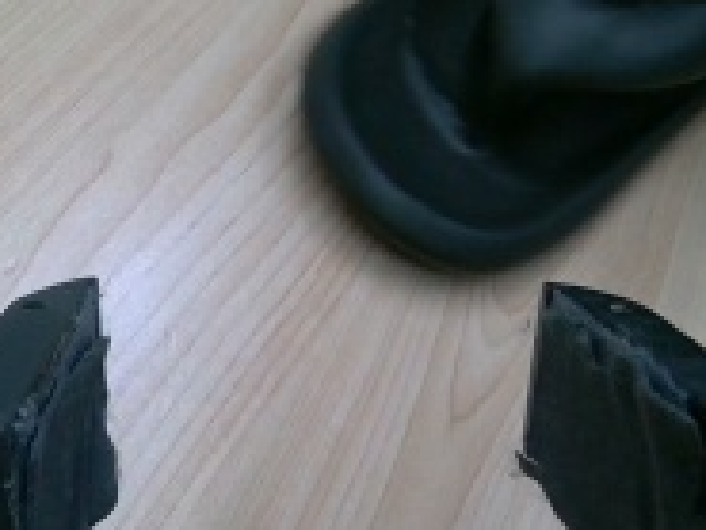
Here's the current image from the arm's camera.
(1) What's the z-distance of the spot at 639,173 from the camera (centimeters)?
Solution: 33.2 centimeters
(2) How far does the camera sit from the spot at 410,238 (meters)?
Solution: 0.261 meters
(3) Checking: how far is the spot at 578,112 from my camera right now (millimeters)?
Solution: 301 millimeters
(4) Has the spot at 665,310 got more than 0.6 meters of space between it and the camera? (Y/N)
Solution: N
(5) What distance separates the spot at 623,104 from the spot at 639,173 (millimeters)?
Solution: 32 millimeters
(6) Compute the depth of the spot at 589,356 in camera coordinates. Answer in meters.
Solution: 0.098 meters
